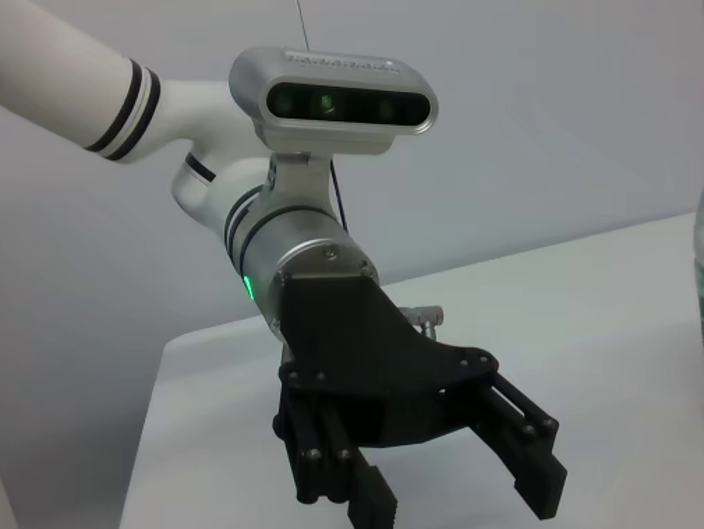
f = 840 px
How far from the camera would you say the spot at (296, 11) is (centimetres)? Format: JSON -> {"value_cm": 78.7}
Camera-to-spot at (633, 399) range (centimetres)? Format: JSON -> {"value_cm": 50.9}
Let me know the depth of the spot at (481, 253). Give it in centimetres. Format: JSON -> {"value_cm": 87.0}
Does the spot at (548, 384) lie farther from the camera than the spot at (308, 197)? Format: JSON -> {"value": true}
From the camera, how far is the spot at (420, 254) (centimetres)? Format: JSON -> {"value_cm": 86.4}
